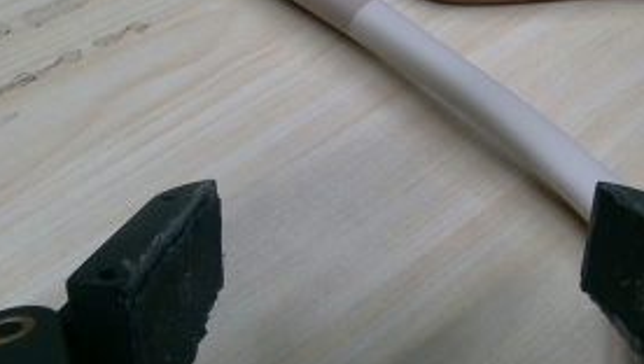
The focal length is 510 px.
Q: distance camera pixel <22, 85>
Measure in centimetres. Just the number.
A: 16.4
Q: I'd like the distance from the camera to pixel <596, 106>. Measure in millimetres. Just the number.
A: 157
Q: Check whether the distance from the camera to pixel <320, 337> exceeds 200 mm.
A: no
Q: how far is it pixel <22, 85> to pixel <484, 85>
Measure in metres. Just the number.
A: 0.141
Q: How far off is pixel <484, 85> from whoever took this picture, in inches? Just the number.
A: 5.7
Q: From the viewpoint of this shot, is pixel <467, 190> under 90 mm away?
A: no
